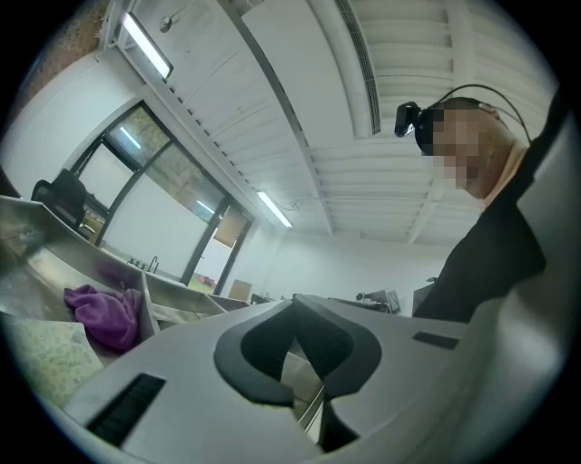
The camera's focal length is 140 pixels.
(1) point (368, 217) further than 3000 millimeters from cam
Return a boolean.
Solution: false
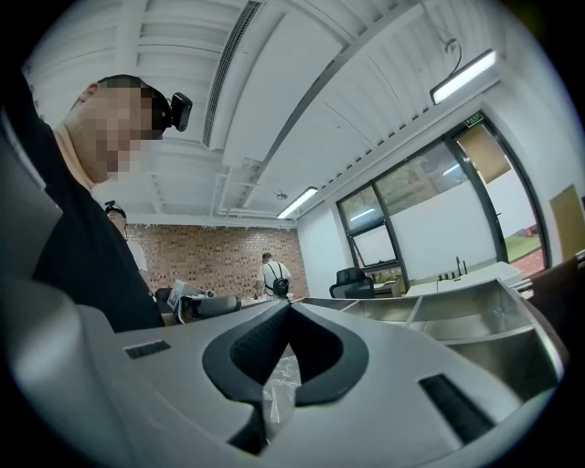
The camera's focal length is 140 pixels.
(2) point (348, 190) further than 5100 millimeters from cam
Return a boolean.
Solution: false
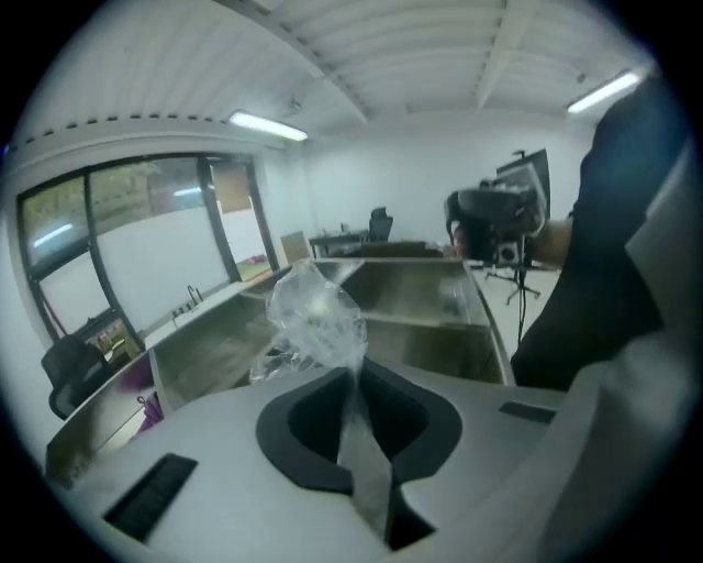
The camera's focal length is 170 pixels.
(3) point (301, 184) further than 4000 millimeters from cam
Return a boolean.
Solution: false
